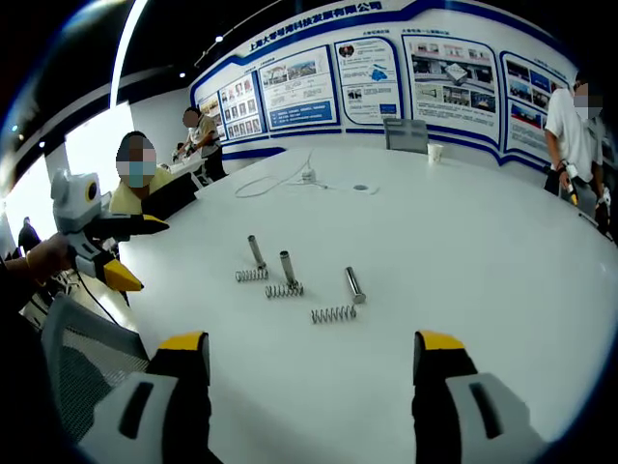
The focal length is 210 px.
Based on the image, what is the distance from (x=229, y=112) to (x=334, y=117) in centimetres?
213.4

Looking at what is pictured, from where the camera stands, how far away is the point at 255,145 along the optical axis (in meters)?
3.11

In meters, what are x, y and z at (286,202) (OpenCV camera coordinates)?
(-0.069, -0.095, 0.522)

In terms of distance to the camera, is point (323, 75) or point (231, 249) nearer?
point (231, 249)

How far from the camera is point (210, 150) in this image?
6.965 feet

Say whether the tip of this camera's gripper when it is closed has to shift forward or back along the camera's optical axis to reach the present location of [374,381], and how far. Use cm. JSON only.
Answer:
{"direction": "forward", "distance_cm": 3.1}

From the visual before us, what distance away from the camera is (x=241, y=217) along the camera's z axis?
49.1 cm

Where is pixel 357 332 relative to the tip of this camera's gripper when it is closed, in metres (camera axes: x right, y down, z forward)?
(0.046, 0.043, 0.082)

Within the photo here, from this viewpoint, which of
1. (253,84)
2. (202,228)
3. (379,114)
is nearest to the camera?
(202,228)

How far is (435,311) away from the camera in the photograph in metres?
0.21

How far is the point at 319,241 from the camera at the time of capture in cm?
36.2

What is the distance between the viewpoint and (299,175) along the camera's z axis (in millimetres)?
712

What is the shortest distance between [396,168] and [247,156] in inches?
132.11

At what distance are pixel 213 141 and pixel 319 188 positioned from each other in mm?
2240

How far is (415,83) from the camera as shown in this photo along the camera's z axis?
4.481 ft

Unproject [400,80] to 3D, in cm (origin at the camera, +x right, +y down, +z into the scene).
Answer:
(87.6, -158.5, 143.4)

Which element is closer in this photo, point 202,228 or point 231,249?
point 231,249

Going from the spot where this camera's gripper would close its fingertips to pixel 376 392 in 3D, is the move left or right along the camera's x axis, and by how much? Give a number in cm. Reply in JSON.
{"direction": "right", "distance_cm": 5.6}

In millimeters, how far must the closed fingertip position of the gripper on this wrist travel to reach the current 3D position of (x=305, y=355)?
93

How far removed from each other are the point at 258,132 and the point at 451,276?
3.39m

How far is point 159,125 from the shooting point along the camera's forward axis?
2.96 m

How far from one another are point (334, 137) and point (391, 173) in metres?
1.96

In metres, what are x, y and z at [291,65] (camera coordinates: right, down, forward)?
(-0.278, -2.233, 1.893)

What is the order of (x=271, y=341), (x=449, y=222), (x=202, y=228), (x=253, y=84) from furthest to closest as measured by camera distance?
(x=253, y=84) → (x=202, y=228) → (x=449, y=222) → (x=271, y=341)

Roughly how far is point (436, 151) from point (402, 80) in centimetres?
148.4

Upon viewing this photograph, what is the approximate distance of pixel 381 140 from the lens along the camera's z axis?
1.98 m

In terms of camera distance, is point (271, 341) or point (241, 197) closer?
point (271, 341)
